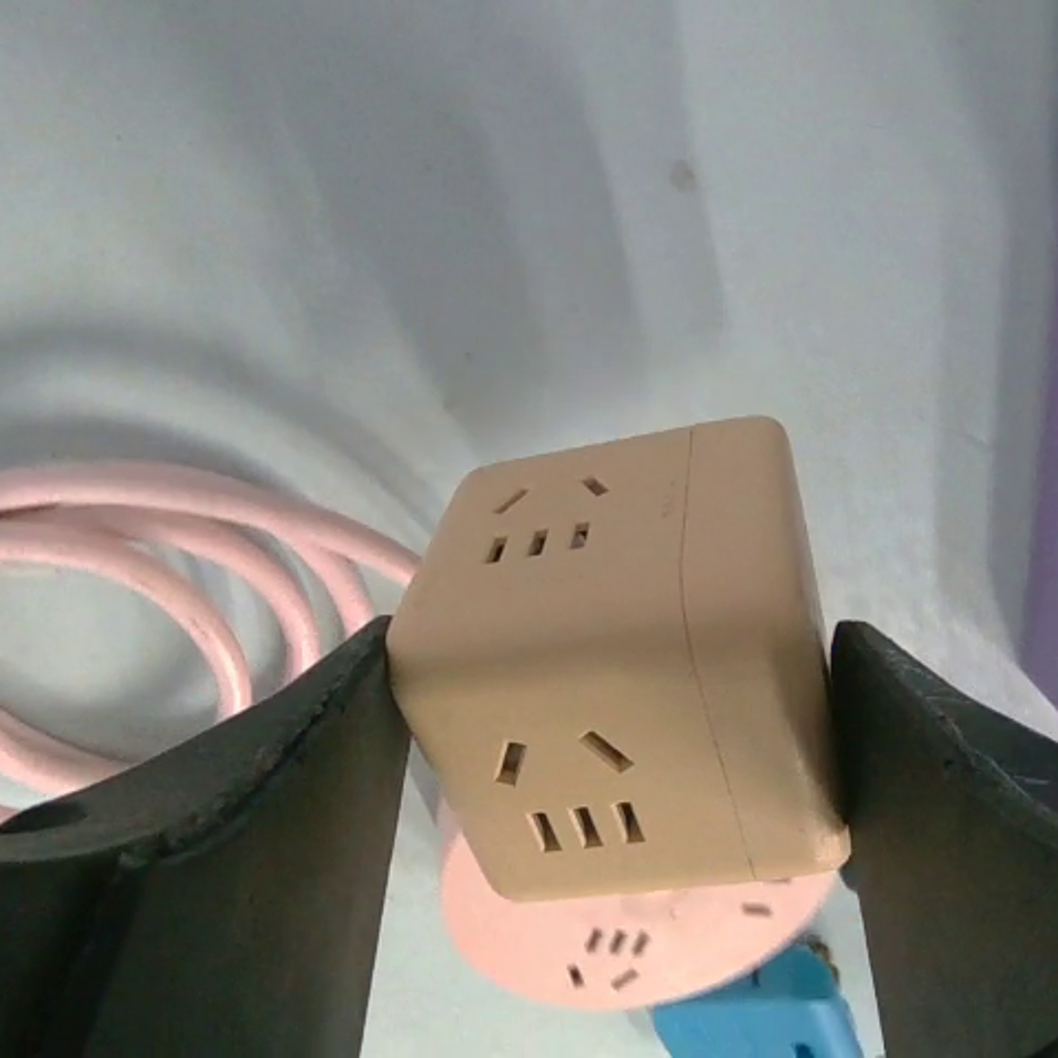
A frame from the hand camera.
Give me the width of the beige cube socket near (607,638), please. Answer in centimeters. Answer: 5.4 centimeters.
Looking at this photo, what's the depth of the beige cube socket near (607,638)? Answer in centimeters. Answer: 11.3 centimeters.
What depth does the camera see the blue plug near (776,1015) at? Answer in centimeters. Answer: 27.4 centimeters.
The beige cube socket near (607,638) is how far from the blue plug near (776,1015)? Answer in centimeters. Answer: 21.0 centimeters.
